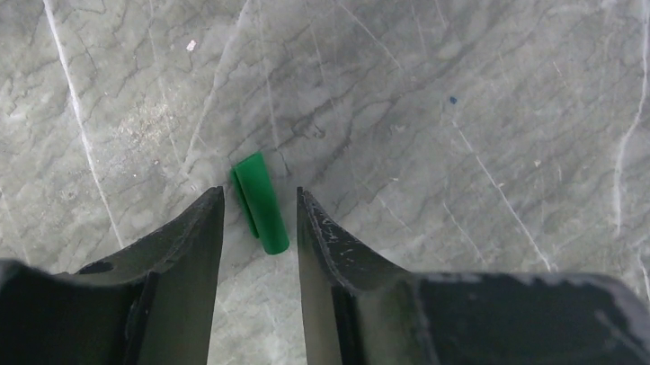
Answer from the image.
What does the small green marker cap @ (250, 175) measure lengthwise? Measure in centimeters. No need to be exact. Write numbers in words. Four centimetres
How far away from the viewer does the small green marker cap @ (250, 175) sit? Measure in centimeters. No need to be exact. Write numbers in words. Fifteen centimetres
